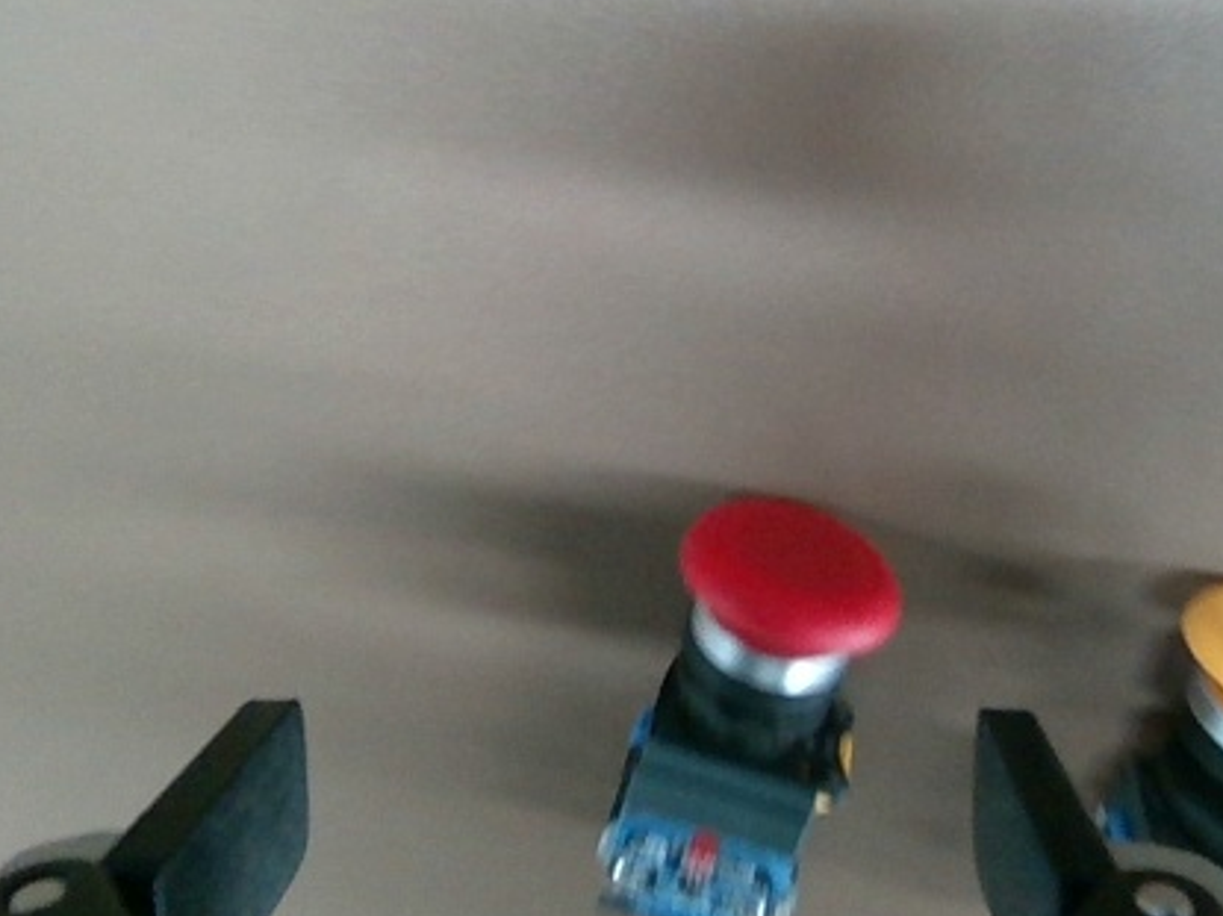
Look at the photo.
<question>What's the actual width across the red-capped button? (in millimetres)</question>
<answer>Roughly 36 mm.</answer>
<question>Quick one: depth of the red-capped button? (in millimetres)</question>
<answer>Roughly 190 mm.</answer>
